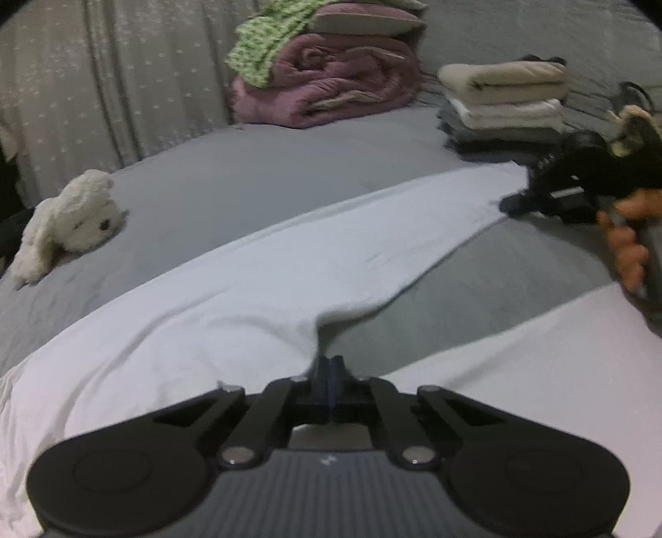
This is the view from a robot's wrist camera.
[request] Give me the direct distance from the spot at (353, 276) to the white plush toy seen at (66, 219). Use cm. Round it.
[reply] 43 cm.
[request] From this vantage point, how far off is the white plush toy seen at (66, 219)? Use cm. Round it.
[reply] 33 cm.
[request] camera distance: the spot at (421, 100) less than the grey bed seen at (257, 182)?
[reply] No.
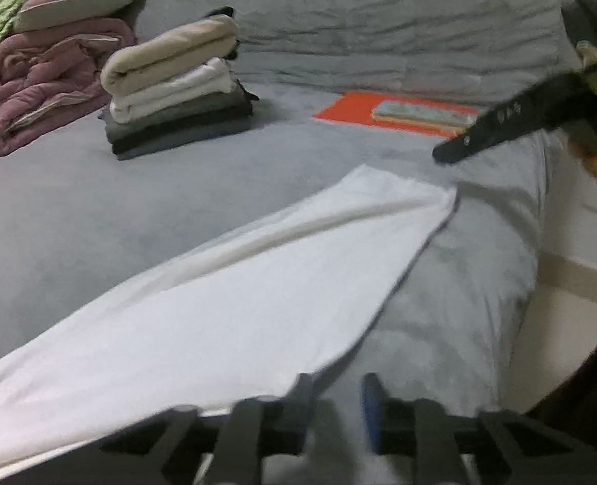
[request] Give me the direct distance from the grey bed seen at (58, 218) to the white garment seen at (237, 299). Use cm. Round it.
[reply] 27 cm.
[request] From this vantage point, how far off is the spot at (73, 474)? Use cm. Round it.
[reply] 5 cm.
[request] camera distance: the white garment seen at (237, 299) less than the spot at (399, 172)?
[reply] Yes.
